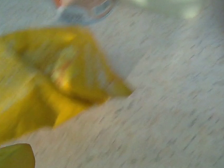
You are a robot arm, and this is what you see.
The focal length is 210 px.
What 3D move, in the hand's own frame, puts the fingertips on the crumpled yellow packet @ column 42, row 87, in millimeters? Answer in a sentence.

Getting the fingertips onto the crumpled yellow packet @ column 42, row 87 requires moving 58 mm to the left, 11 mm up and 44 mm forward.

